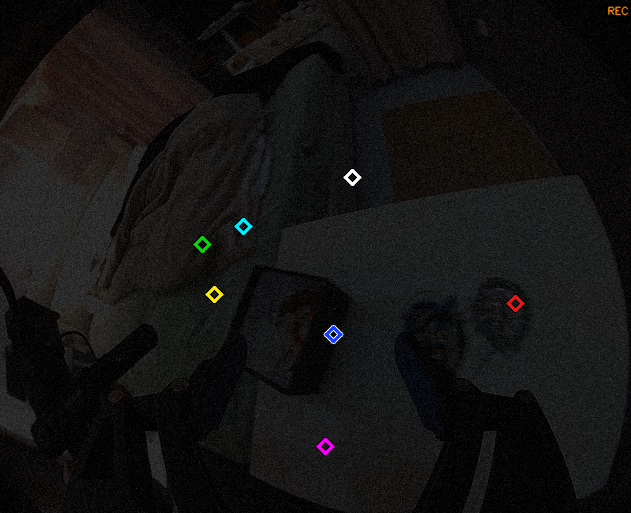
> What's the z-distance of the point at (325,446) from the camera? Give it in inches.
7.7 inches
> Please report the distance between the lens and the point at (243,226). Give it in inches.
16.4 inches
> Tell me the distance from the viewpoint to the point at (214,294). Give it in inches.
15.9 inches
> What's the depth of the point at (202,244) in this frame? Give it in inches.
15.8 inches
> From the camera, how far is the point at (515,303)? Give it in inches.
6.5 inches
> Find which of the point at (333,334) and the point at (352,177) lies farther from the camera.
The point at (352,177)
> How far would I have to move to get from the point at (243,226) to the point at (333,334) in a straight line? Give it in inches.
10.5 inches
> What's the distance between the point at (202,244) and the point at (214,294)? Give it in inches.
3.6 inches
